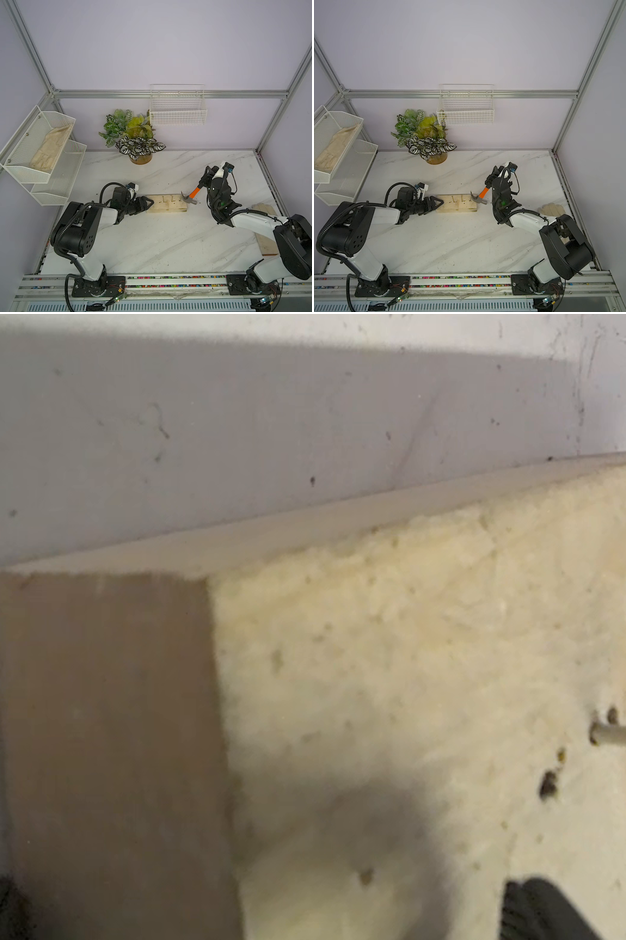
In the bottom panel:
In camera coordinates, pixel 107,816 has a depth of 8.9 cm.
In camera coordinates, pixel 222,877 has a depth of 7.9 cm.
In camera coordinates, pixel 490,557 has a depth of 11.5 cm.
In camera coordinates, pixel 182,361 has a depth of 11.9 cm.
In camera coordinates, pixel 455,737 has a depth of 10.9 cm.
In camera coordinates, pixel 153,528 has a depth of 11.8 cm.
